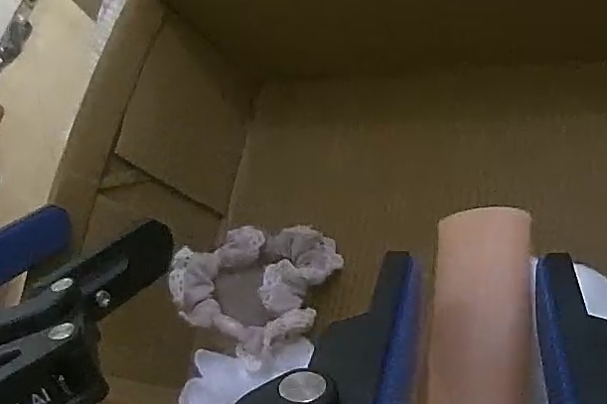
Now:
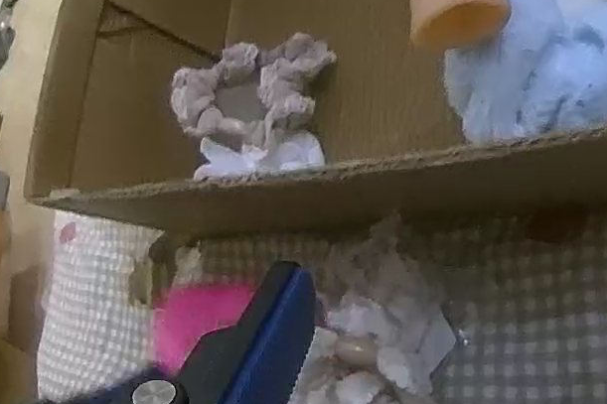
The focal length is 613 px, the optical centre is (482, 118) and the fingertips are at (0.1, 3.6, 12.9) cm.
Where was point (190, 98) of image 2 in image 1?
[188, 283]
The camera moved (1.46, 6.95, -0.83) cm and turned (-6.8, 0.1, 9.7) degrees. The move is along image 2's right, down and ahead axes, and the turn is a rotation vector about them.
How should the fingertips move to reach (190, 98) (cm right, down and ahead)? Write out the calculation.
Match in image 1: (188, 283)
Lens distortion: too large to triangulate
Depth: about 24.3 cm
Right of the camera: about -12.6 cm
Down from the camera: about -0.9 cm
From the fingertips = (right, down, depth) - fingertips = (-12.6, -0.9, 24.3) - (0.1, 3.6, 12.9) = (-12.7, -4.5, 11.4) cm
Between the fingers? no
